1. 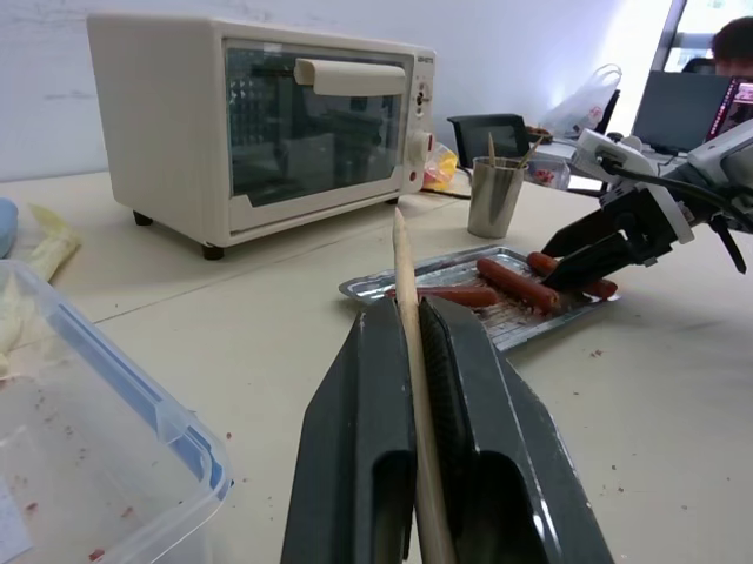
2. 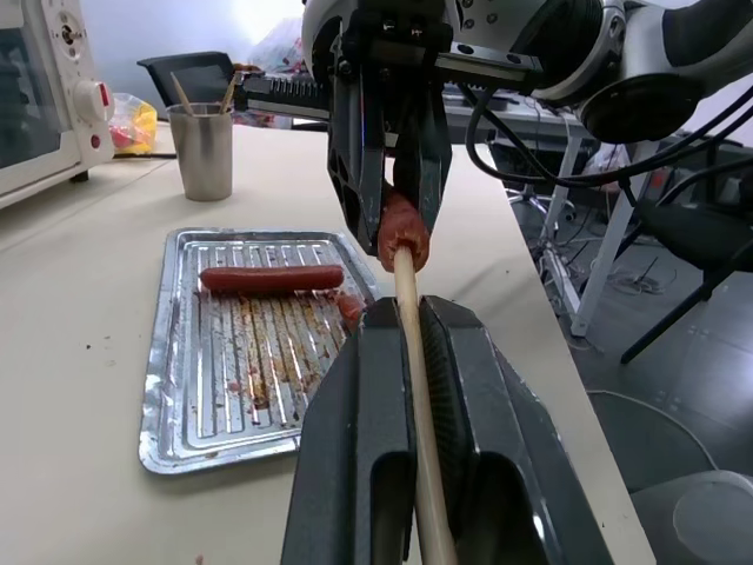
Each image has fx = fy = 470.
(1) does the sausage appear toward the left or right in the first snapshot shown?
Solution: right
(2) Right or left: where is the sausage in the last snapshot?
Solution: left
